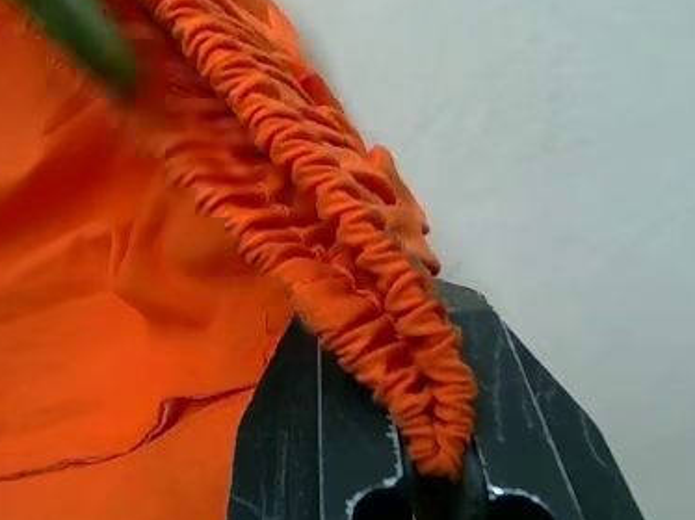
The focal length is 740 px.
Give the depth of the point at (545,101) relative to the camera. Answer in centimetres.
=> 18.9 centimetres.
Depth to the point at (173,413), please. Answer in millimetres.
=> 136 millimetres.
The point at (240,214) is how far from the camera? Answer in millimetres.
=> 70 millimetres.
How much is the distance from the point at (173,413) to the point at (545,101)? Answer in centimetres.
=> 12.0 centimetres.
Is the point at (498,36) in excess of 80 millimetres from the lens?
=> Yes.
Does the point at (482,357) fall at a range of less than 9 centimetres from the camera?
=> Yes.
